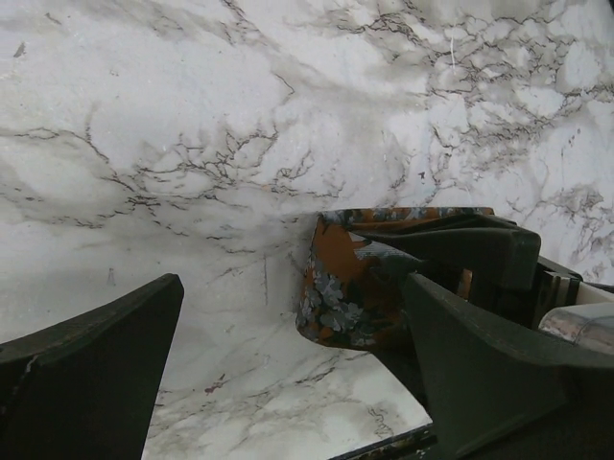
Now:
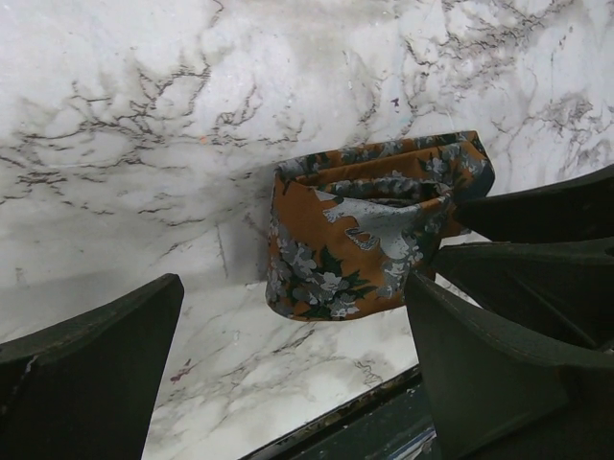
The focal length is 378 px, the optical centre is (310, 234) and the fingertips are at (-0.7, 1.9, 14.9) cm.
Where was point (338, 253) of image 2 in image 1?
[362, 287]
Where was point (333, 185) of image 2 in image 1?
[364, 232]
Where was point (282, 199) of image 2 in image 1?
[321, 238]
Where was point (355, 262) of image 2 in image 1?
[376, 297]
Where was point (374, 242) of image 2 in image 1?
[393, 282]
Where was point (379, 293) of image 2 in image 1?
[395, 330]
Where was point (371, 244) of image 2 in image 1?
[391, 284]
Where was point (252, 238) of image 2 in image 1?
[291, 273]
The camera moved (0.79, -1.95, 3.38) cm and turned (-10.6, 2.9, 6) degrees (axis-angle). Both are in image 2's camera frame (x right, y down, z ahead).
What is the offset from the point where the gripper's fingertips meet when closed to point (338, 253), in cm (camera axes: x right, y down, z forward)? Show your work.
In image 1: (362, 287)
Lens distortion: small
With the camera's turn undone = (362, 287) rotated by (10.6, -2.9, -6) degrees = (344, 212)
Shift in y = 212 - 253 = -41 px
Pixels from centre = 212 - 234 = -22 px
Depth = (focal length × move down - pixels from centre × move ahead) / shift = (378 × (-1.95) - (-22) × 3.38) / (-41) = (-737.1 - (-74.36)) / (-41) = -662.74 / (-41) = 16.2 cm
Right of the camera = (x - centre x) × depth / focal length = (338 - 310) × 16.2 / 378 = 1.2 cm
Down from the camera = (y - centre y) × depth / focal length = (253 - 234) × 16.2 / 378 = 0.8 cm
From the fingertips = (right, down, depth) - fingertips = (1.2, 0.8, 16.2) - (-0.7, 1.9, 14.9) = (1.9, -1.1, 1.3) cm
Between the fingers? no
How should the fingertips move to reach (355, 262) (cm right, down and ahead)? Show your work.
In image 1: (376, 297)
Lens distortion: small
With the camera's turn undone = (376, 297) rotated by (10.6, -2.9, -6) degrees = (358, 220)
Shift in y = 220 - 262 = -42 px
Pixels from centre = 220 - 234 = -14 px
Depth = (focal length × move down - pixels from centre × move ahead) / shift = (378 × (-1.95) - (-14) × 3.38) / (-42) = (-737.1 - (-47.32)) / (-42) = -689.78 / (-42) = 16.4 cm
Right of the camera = (x - centre x) × depth / focal length = (355 - 310) × 16.4 / 378 = 2.0 cm
Down from the camera = (y - centre y) × depth / focal length = (262 - 234) × 16.4 / 378 = 1.2 cm
From the fingertips = (right, down, depth) - fingertips = (2.0, 1.2, 16.4) - (-0.7, 1.9, 14.9) = (2.7, -0.7, 1.5) cm
Between the fingers? maybe
